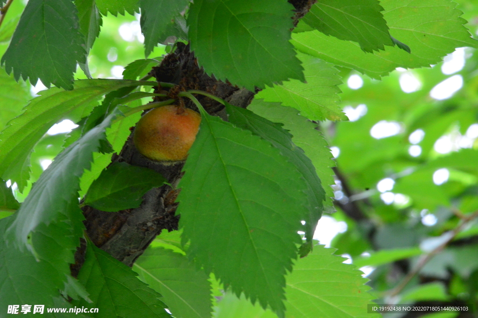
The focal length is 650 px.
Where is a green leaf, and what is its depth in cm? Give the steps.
Location: (241, 210)
Edge pixels: (216, 117), (281, 316)
Span in pixels = √((281 − 216)² + (316 − 117)²) = 209 px
Actual span ≈ 9.9 cm
Depth = focal length × actual span / span in pixels = 650 × 9.9 / 209 = 30.8 cm
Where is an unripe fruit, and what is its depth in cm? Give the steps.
Location: (166, 133)
Edge pixels: (136, 146), (200, 118)
Span in pixels = √((200 − 136)² + (146 − 118)²) = 70 px
Actual span ≈ 3.7 cm
Depth = focal length × actual span / span in pixels = 650 × 3.7 / 70 = 34.4 cm
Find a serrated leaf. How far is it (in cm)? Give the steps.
Location: (57, 188)
Edge pixels: (17, 244), (115, 113)
Span in pixels = √((115 − 17)² + (244 − 113)²) = 164 px
Actual span ≈ 7.3 cm
Depth = focal length × actual span / span in pixels = 650 × 7.3 / 164 = 28.9 cm
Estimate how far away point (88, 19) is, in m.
0.385
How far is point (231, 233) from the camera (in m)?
0.303
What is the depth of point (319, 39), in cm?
40.9
